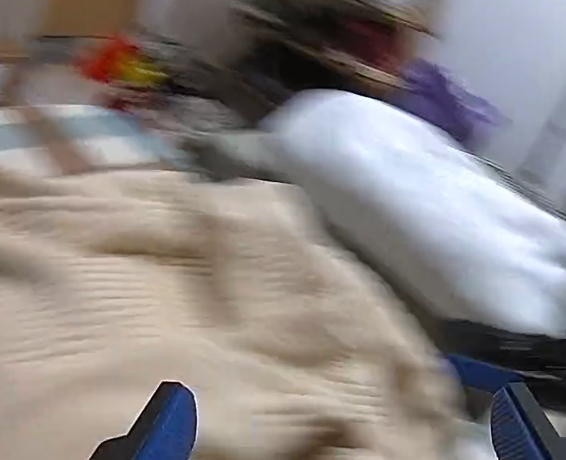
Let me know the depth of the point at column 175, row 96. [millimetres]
1458 mm.

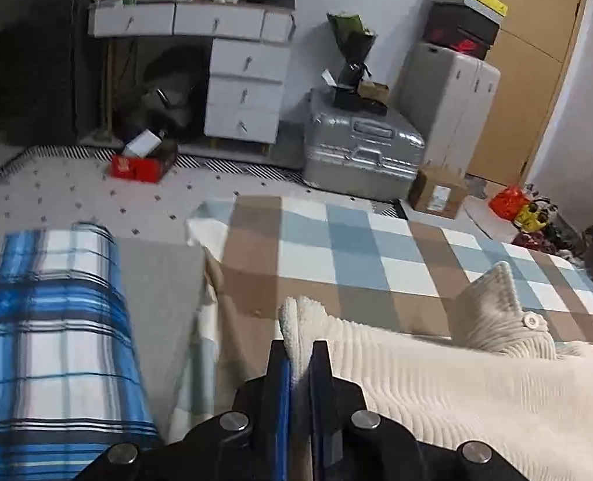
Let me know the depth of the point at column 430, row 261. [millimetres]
411 mm.

